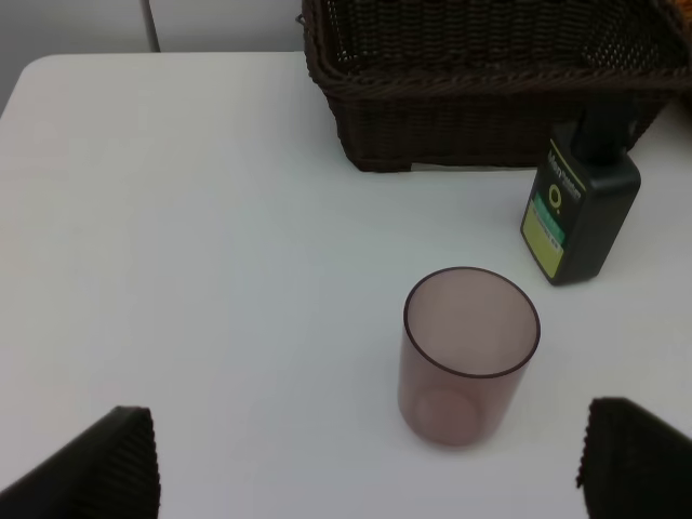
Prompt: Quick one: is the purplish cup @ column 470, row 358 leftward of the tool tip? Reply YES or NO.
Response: NO.

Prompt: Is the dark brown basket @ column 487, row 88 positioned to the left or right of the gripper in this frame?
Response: Right.

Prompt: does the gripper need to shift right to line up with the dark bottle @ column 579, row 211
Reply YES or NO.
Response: YES.

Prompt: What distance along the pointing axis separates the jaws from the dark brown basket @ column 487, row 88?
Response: 36.4 cm.

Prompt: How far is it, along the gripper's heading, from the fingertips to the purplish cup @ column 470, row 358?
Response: 24.0 cm.

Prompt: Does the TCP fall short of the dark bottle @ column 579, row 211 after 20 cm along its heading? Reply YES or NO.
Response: YES.

